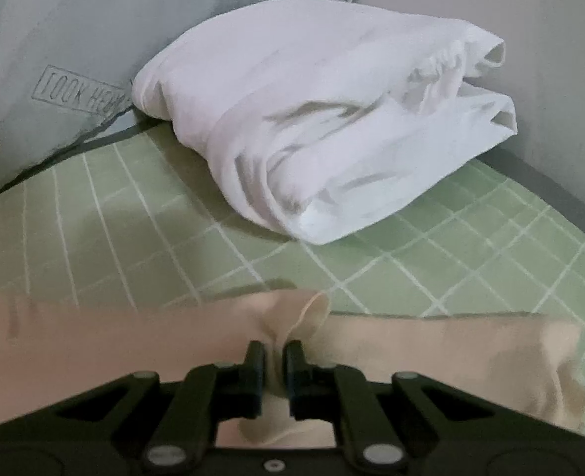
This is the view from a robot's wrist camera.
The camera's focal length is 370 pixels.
Q1. Please determine how far apart the stamped label near column 82, row 92 and the folded white garment near column 320, row 121 are. Answer in m.
A1. 0.301

Q2. Camera distance of the green checked mat near column 469, row 261? Answer in m.
A2. 0.228

Q3. If I'm looking through this camera, how far away is the surface at column 429, row 158? Answer in m.
A3. 0.231

Q4. How far does the surface at column 199, row 221 lie from the point of view of this shot? Answer in m.
A4. 0.267

Q5. Camera-wise, the folded white garment near column 320, row 121 or the stamped label near column 82, row 92, which is closer?
A5. folded white garment

Q6. Next, the distance between the pale peach garment near column 444, row 360 and the green checked mat near column 469, row 261. Answer in m.
A6. 0.081

Q7. Of the surface at column 164, row 392 and the surface at column 496, row 325, is the latter farther from the camera? Reply YES or NO.
A7. YES

